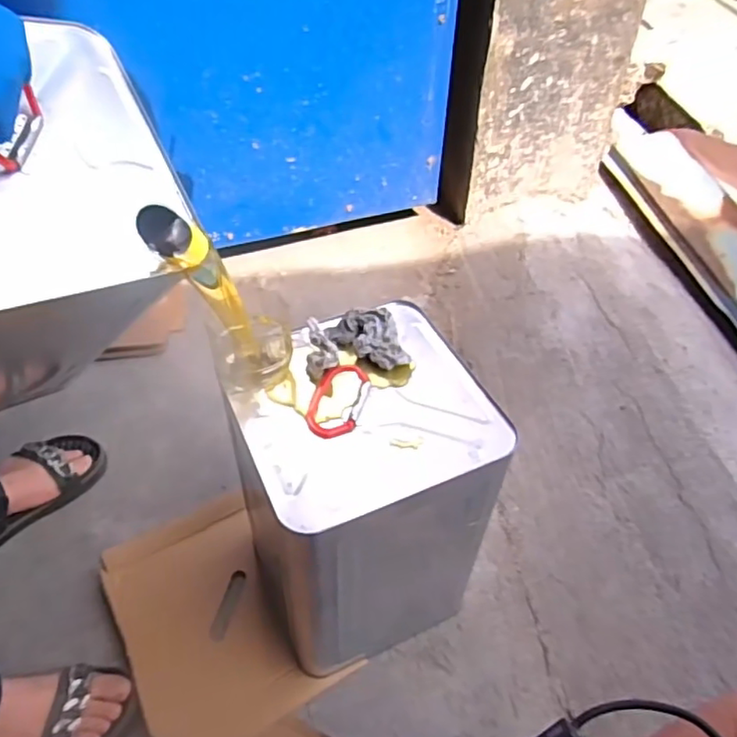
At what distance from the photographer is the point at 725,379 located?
40.03 inches

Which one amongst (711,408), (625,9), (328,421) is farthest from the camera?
(625,9)

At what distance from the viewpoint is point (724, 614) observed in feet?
2.365

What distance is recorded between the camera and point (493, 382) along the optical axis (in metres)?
1.053

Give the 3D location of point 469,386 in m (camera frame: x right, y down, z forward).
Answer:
(0.100, 0.017, 0.596)

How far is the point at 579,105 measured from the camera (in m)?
1.208

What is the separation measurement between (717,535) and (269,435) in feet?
2.012

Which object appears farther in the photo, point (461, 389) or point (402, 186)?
point (402, 186)

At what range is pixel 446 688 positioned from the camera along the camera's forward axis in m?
0.737

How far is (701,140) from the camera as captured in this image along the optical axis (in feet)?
5.442

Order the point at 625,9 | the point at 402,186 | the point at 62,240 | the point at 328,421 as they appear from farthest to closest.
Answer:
the point at 402,186, the point at 625,9, the point at 328,421, the point at 62,240

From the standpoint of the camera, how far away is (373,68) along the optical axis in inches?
43.08

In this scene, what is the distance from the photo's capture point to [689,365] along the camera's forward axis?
3.374 ft

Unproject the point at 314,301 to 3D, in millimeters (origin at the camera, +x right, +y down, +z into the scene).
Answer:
(-110, -135, 1214)

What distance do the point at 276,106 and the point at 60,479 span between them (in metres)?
0.719

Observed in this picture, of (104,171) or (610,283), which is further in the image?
(610,283)

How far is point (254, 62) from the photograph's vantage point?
3.312 ft

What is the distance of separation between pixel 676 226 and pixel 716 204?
0.351 ft

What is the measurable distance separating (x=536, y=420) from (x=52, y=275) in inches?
30.63

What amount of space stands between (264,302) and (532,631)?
0.785 metres

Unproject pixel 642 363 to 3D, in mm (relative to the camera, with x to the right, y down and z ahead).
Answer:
(458, -8, 1003)

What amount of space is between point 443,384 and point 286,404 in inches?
6.12
